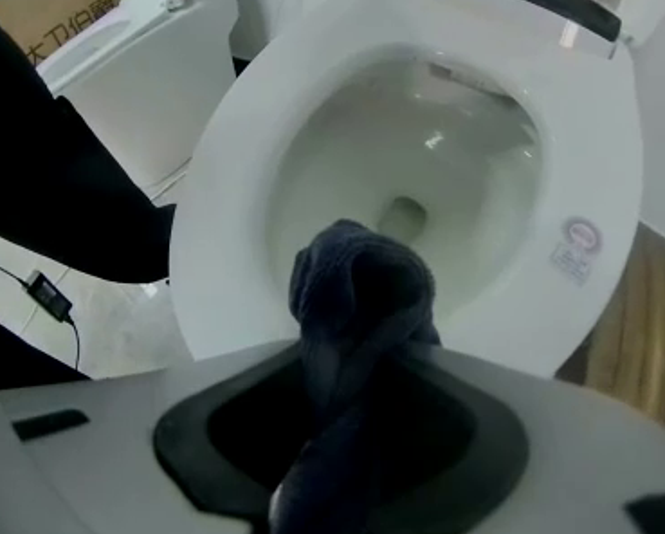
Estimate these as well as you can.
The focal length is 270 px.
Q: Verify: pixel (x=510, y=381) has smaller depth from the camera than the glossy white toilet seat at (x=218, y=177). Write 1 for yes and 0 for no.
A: 1
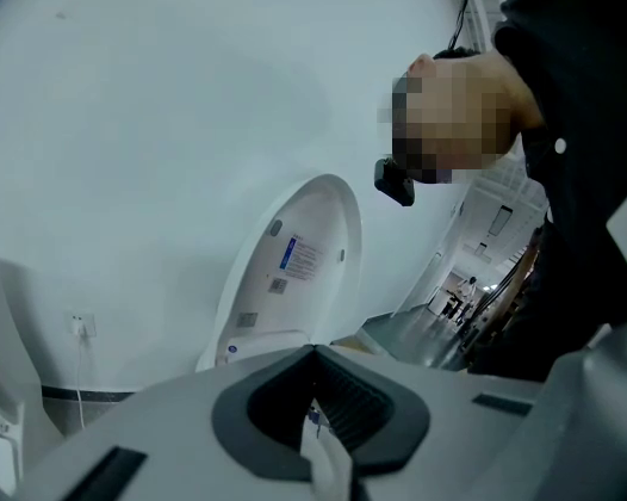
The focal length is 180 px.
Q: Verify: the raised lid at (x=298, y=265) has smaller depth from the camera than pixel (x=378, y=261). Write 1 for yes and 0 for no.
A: 1
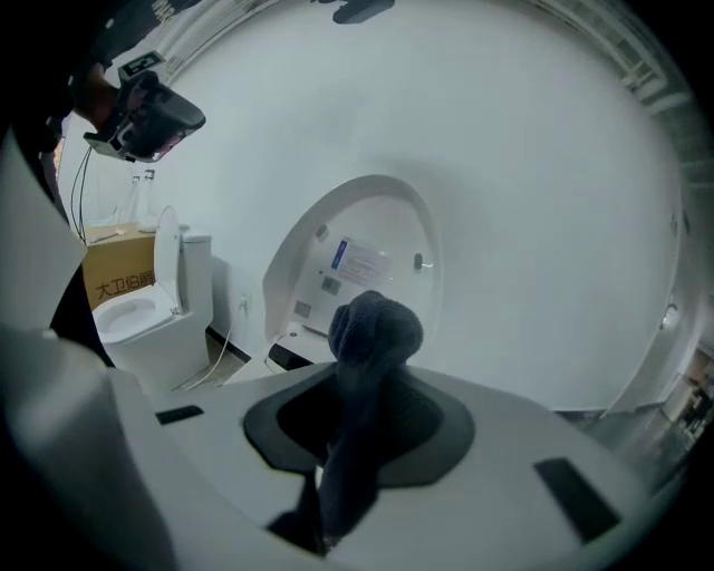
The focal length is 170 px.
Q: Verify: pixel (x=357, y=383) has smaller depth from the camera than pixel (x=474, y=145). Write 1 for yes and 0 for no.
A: 1
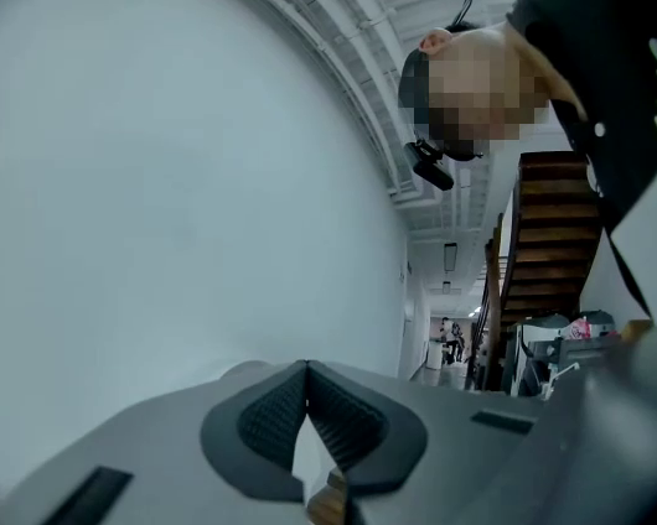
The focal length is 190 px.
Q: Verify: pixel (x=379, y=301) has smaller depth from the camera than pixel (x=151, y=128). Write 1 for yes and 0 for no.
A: 0
